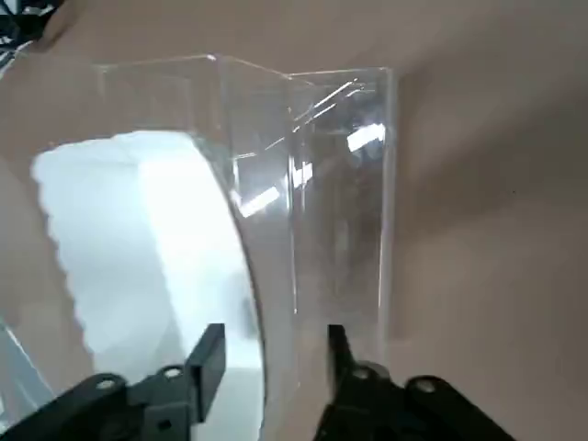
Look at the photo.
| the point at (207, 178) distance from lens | 150 mm |
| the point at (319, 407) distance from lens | 384 mm |
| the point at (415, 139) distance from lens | 280 mm |
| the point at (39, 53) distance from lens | 378 mm |
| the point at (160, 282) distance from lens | 182 mm |
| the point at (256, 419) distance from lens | 185 mm |
